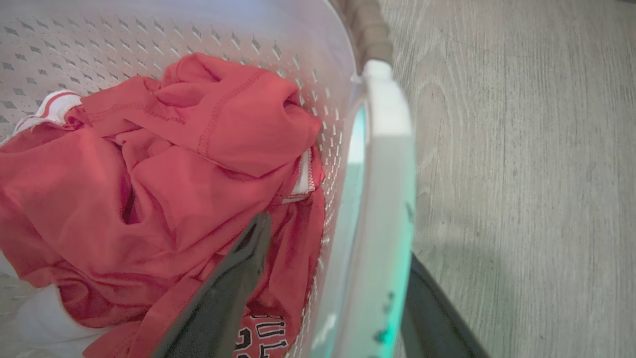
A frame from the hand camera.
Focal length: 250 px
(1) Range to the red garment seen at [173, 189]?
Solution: The camera is 13.9cm from the red garment seen at [173, 189].
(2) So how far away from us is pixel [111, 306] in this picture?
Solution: Depth: 15.2cm.
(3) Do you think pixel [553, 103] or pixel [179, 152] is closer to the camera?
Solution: Pixel [179, 152], I think.
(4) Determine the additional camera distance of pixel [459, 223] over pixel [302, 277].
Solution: About 5.7cm further away.
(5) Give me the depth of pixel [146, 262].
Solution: 14.4cm.
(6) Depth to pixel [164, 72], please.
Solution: 14.7cm, roughly.
